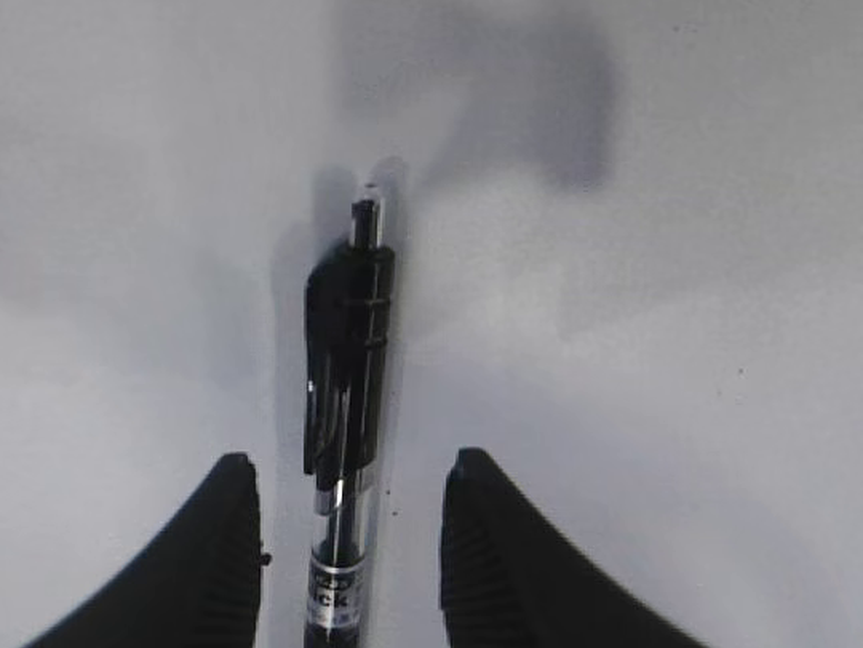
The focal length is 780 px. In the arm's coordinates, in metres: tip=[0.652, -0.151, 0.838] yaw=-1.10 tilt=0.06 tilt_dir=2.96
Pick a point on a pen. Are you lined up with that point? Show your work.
Pen: at (349, 284)
Spot straight below the gripper: (349, 380)
Offset right in the picture ~ 0.000 m
Offset up in the picture ~ 0.019 m
Picture right, in the arm's axes = (cos(yaw), sin(yaw)) = (cos(-1.10), sin(-1.10)) = (0.454, -0.891)
Picture up, in the arm's axes = (-sin(yaw), cos(yaw)) = (0.891, 0.454)
Move = offset right * picture right + offset up * picture up = 0.000 * (0.454, -0.891) + 0.019 * (0.891, 0.454) = (0.017, 0.009) m
Target = tip + move = (0.652, -0.151) + (0.017, 0.009) = (0.669, -0.142) m
Length of the move = sqrt(0.017**2 + 0.009**2) = 0.019 m
Lined up (within 0.02 m)? 0.019 < 0.02, so yes
